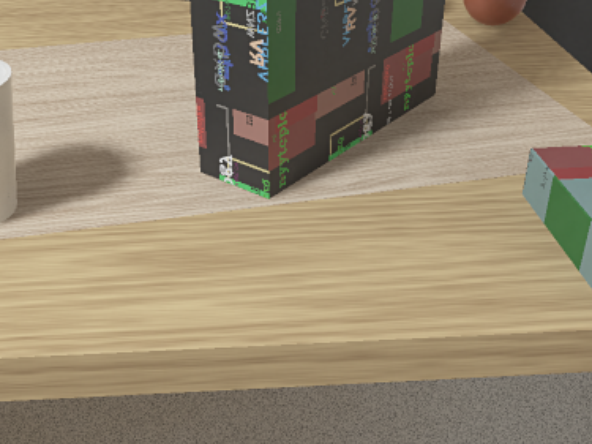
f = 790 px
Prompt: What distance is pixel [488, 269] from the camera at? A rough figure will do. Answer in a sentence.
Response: In camera coordinates, pixel [488, 269] has a depth of 41 cm.

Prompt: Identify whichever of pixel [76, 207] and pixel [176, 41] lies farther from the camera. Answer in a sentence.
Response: Between pixel [76, 207] and pixel [176, 41], the more distant from the lens is pixel [176, 41].

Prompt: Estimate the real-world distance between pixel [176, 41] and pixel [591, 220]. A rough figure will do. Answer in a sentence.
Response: The actual distance between pixel [176, 41] and pixel [591, 220] is close to 43 cm.

